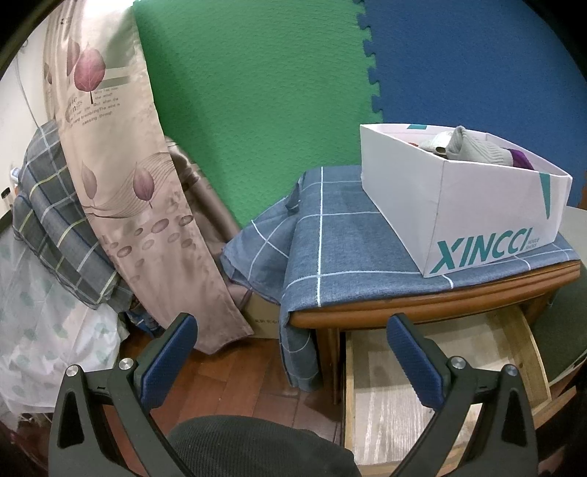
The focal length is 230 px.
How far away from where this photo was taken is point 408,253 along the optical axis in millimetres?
219

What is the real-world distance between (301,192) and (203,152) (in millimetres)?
377

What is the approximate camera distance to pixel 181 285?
535 mm

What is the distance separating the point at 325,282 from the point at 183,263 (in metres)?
0.451

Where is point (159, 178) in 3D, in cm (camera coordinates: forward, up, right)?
(47.0, 17.6, -32.9)

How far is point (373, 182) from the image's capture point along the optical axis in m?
0.302

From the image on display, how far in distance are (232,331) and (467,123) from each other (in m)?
0.872

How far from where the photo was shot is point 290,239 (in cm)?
48.9

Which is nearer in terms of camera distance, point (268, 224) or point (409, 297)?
point (409, 297)

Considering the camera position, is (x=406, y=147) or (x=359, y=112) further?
(x=359, y=112)

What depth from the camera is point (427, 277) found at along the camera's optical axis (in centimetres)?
18.6

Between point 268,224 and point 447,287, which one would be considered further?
point 268,224

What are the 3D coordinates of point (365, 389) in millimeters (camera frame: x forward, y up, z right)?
(300, -225, 118)

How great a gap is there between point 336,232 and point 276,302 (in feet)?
1.078

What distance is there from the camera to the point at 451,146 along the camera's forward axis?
0.540 feet

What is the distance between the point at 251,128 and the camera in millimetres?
531

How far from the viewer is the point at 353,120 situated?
1.544 ft

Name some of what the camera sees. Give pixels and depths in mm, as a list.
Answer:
- drawer (411, 404): 258 mm
- beige leaf-print curtain (121, 184): 407 mm
- blue checked cloth (341, 242): 253 mm
- box (473, 217): 147 mm
